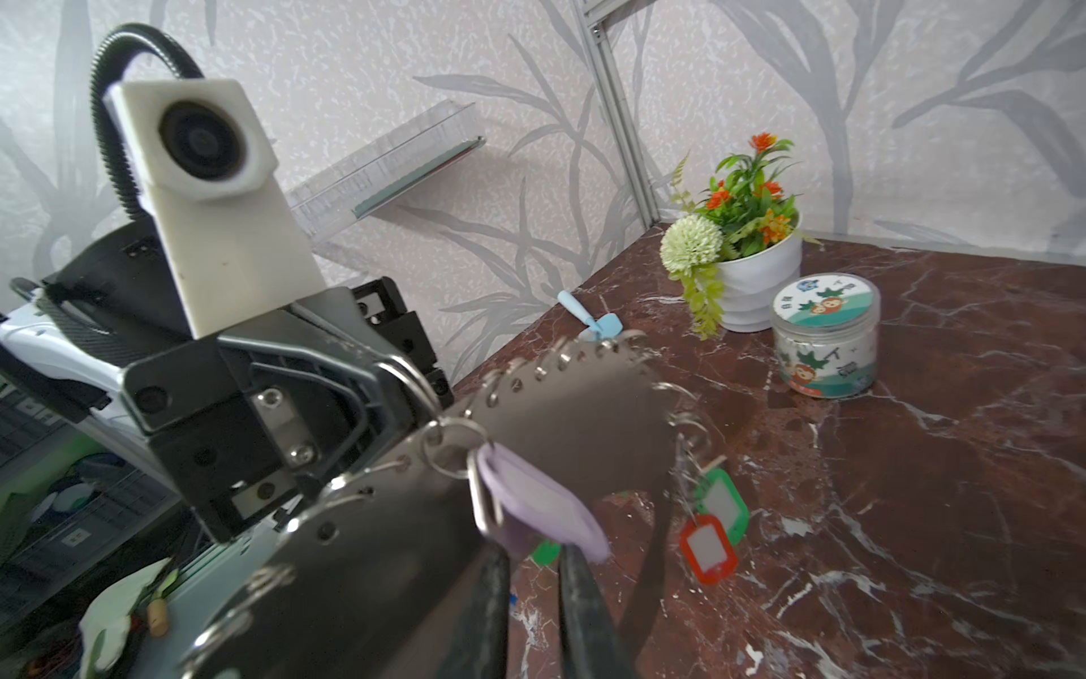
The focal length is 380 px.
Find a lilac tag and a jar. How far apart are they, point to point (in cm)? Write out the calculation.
Lilac tag: at (529, 493), depth ≈ 9.0 cm
Jar: at (823, 317), depth ≈ 34.9 cm
Gap across the image ≈ 27.6 cm
Depth gap = 34.9 - 9.0 = 25.9 cm
Straight-line distance = √(gap across the image² + depth gap²) = √(27.6² + 25.9²) = 37.8 cm
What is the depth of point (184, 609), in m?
0.62
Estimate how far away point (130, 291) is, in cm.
17.3
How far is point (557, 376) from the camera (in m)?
0.11
